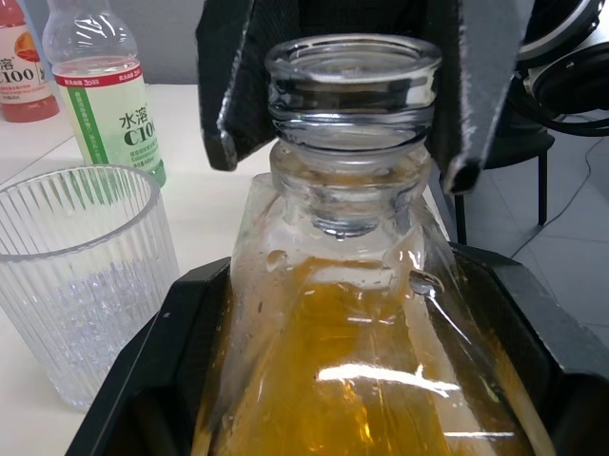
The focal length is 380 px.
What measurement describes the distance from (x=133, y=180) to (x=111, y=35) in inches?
6.47

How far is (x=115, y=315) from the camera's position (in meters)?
0.144

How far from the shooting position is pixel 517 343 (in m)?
0.062

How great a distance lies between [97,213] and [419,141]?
0.163 metres

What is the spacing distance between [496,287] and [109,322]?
0.446ft

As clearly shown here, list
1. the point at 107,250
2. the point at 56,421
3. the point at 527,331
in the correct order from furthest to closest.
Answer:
the point at 56,421 → the point at 107,250 → the point at 527,331

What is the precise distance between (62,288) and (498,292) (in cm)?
13.3

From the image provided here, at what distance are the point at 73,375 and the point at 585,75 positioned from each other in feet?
1.047

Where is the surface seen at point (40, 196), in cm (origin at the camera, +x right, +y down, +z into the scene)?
(-11.5, -1.3, 16.2)

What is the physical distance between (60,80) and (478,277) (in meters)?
0.311

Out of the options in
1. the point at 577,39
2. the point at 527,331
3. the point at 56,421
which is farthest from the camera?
the point at 577,39

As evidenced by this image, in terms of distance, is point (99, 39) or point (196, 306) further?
point (99, 39)

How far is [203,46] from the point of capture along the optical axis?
61mm

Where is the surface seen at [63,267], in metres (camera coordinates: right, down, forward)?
(-0.080, 0.014, 0.123)

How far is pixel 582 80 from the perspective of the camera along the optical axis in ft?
0.750

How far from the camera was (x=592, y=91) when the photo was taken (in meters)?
0.232

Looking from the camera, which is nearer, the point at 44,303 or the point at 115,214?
the point at 44,303

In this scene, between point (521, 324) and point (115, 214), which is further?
point (115, 214)

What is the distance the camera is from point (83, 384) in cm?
15.6

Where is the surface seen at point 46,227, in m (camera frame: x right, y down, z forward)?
(-0.114, 0.000, 0.163)

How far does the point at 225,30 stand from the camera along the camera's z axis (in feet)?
0.199

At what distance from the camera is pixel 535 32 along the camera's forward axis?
0.220m

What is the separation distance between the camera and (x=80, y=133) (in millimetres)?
287
